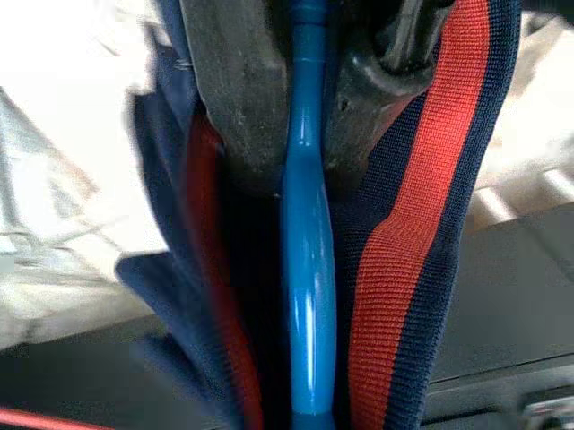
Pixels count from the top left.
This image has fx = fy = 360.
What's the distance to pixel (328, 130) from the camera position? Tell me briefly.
6.7 cm from the camera.
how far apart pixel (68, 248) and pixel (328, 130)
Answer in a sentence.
That's roughly 118.4 cm.
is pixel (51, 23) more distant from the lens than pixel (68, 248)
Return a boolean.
false
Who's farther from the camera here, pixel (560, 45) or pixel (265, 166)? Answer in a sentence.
Pixel (560, 45) sits farther back.
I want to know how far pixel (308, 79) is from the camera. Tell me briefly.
6.2 cm from the camera.
